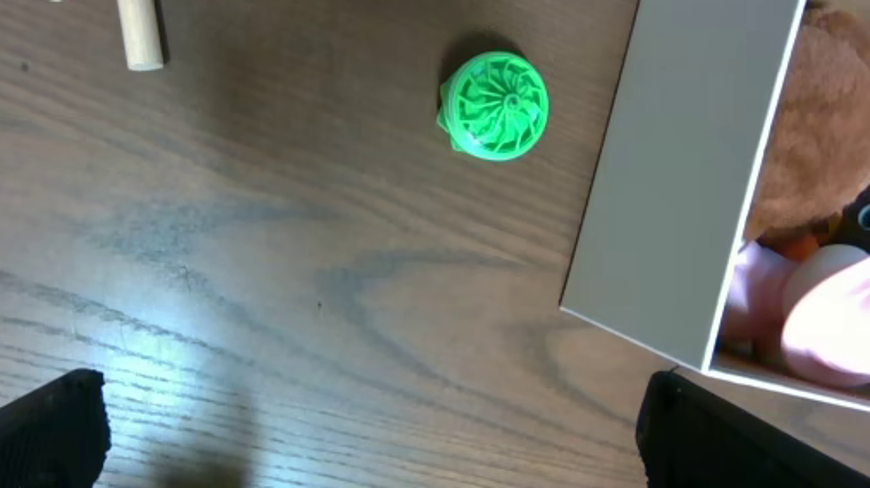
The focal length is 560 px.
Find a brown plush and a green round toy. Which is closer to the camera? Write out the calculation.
Brown plush: at (839, 109), depth ≈ 23.4 cm
Green round toy: at (492, 115), depth ≈ 26.3 cm
Compare the depths: 23.4 < 26.3
Closer to the camera: brown plush
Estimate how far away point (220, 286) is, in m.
0.268
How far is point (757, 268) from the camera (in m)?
0.272
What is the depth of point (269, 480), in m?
0.280
